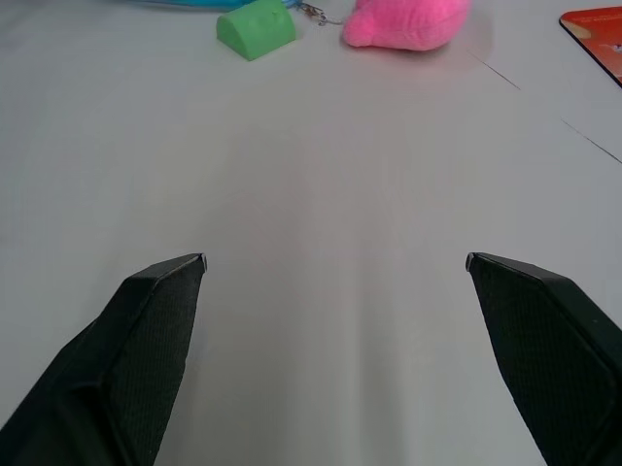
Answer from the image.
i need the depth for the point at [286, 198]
232 mm
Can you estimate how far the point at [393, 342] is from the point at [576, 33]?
351 mm
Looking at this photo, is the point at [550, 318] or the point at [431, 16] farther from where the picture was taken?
the point at [431, 16]
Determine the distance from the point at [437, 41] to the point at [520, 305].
290 mm
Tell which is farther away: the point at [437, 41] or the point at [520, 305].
the point at [437, 41]
